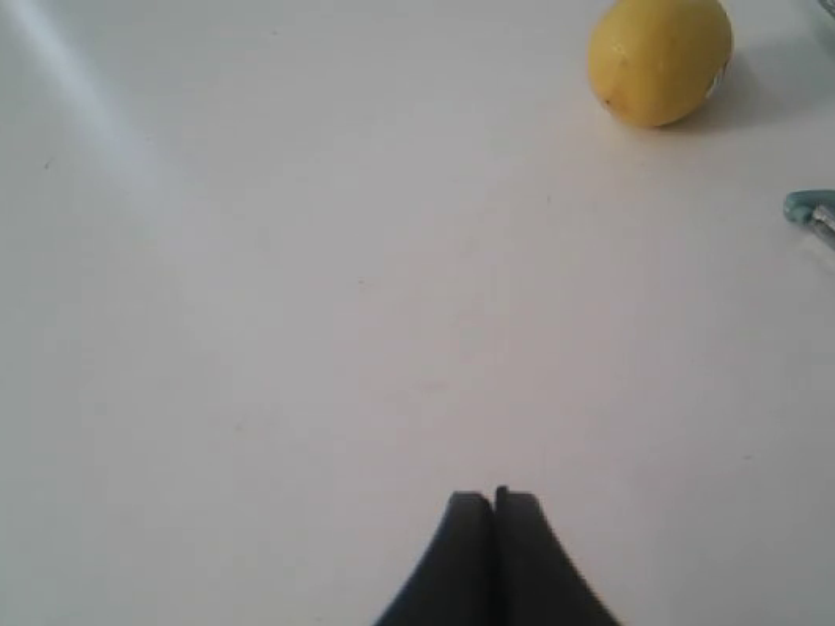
**What is the lemon's position relative to the fingertips, in the tool frame? Measure in millimeters. Just the number. Positive means left and down and forward.**
-69, -71, 228

